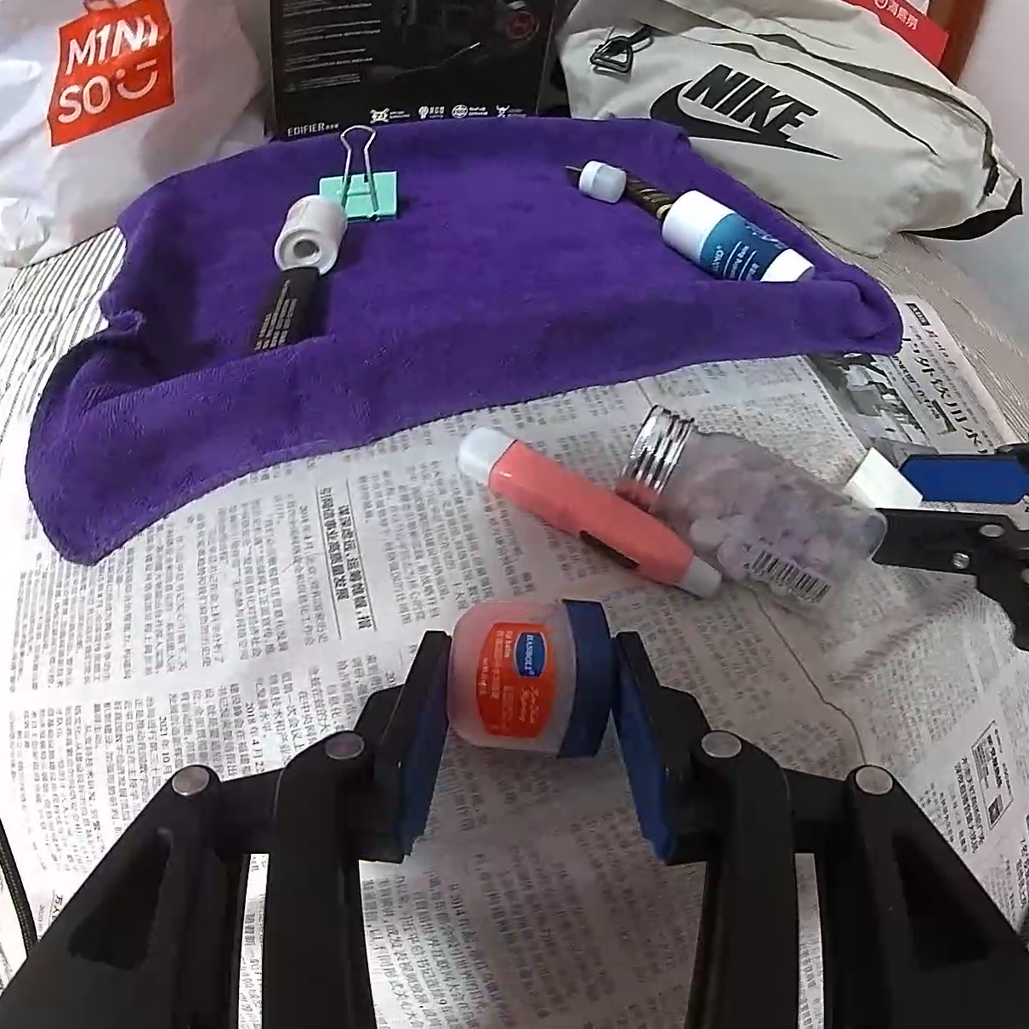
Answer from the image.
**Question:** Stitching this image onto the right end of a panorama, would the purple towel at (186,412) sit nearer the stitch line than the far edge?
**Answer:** yes

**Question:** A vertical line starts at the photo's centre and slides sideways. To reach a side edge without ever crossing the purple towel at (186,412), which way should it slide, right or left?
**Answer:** right

